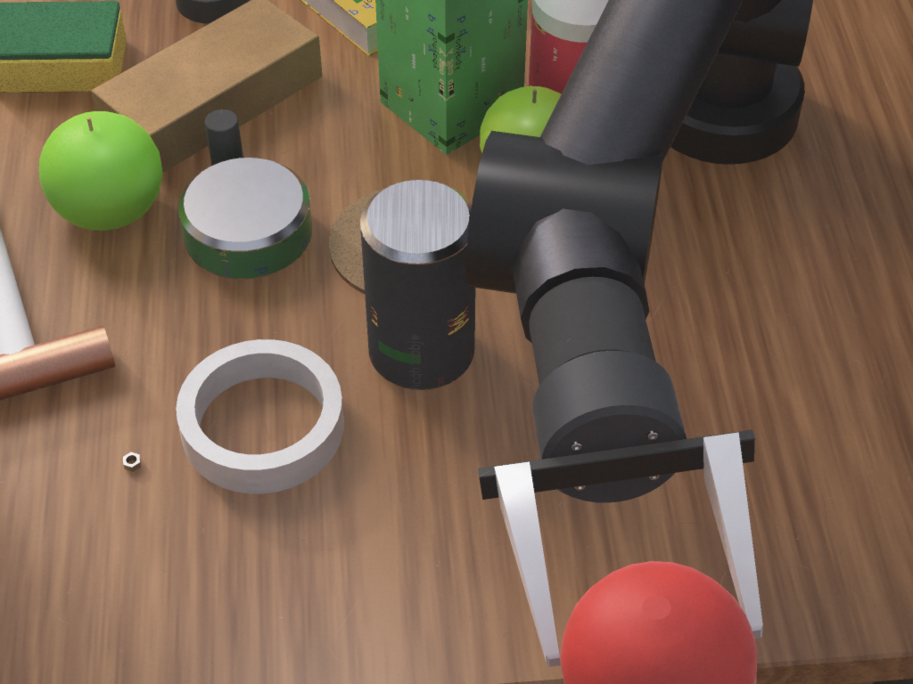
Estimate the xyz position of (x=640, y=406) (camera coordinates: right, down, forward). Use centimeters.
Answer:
(8.0, 2.8, 70.3)

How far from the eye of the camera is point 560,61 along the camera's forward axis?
108.4 centimetres

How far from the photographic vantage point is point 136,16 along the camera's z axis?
1.22m

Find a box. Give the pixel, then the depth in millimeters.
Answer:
(214, 77), 1115 millimeters

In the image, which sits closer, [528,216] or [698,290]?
[528,216]

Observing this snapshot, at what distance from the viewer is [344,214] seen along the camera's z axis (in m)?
1.08

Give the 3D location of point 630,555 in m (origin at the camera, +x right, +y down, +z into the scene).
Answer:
(0.099, 0.121, 0.912)

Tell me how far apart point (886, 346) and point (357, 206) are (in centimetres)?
35.6

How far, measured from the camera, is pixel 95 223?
1044 mm

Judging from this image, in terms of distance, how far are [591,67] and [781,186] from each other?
0.32m

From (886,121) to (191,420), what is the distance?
541 millimetres

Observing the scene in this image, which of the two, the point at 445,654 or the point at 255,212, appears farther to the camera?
the point at 255,212

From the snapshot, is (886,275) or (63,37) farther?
(63,37)

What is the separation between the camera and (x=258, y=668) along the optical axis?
867 millimetres

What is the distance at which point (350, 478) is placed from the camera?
3.104 feet

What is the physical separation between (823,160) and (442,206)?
0.33 meters

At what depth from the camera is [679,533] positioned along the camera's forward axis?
0.92 meters

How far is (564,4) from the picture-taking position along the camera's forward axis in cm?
105.6
